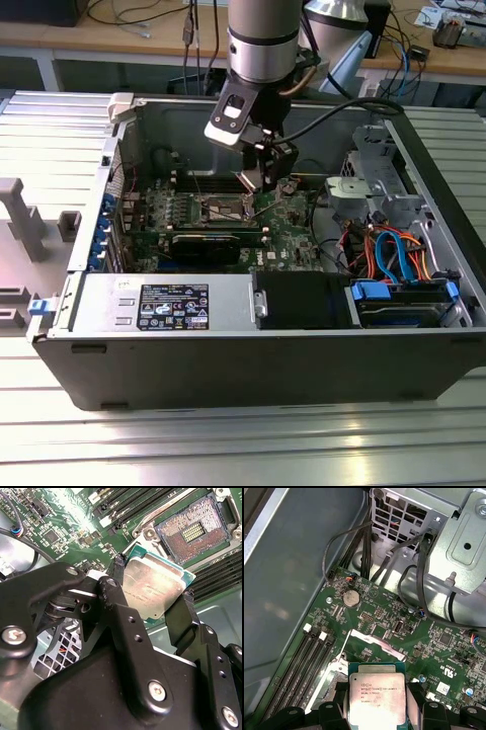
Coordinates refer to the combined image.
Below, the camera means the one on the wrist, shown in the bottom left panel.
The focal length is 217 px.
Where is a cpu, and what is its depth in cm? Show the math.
Position in the image: (149, 590)
Endpoints: (124, 571), (175, 601)
Size in pixels = √((175 - 124)² + (601 - 571)²) = 59 px
Real size ≈ 4.1 cm
Depth = focal length × real size / size in pixels = 217 × 4.1 / 59 = 15.1 cm
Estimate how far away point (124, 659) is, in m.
0.071
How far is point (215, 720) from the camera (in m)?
0.065
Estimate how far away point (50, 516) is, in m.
0.205
